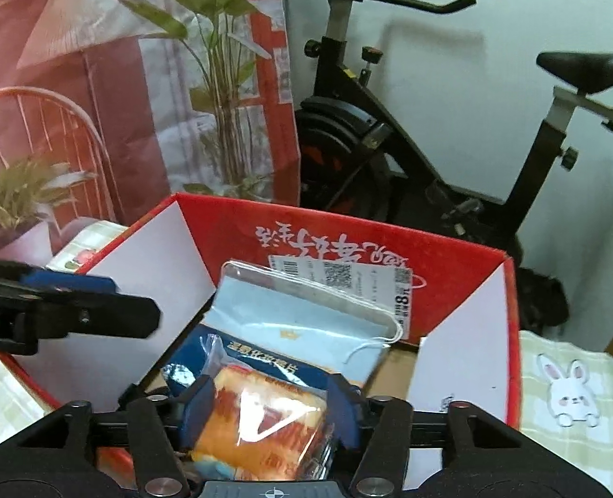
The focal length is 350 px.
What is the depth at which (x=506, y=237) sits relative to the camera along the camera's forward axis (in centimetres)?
81.1

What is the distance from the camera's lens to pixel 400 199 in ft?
3.29

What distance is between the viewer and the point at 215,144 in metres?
0.76

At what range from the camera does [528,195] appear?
2.378ft

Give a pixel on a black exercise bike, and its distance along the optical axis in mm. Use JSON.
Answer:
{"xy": [388, 116], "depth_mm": 885}

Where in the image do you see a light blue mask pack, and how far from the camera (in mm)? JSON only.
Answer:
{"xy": [302, 312], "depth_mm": 330}

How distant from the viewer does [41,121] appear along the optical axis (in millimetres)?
437

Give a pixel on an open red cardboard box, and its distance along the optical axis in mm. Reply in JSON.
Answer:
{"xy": [456, 255], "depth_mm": 260}

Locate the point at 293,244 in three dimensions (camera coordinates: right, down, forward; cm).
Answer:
(-1.1, -0.4, 31.5)

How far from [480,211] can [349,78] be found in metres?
0.49

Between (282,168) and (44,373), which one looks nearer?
(44,373)

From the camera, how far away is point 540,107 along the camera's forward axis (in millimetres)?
826

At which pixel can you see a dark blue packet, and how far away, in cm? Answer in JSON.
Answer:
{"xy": [268, 360], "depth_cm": 26.6}

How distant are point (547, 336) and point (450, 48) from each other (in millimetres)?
927

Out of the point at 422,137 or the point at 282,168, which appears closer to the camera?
the point at 282,168

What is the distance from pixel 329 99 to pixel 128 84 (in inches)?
22.21

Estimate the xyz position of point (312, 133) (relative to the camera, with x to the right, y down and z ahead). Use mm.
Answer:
(22, -337, 1013)

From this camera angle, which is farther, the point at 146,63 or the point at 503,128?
the point at 503,128

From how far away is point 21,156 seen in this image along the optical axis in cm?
42.6

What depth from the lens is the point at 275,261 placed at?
33.2 cm

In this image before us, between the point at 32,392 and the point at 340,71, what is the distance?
0.96 metres

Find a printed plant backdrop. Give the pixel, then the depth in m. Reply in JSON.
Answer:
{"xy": [95, 81], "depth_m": 0.491}

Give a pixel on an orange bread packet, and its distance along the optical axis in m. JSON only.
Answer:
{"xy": [268, 428], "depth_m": 0.193}
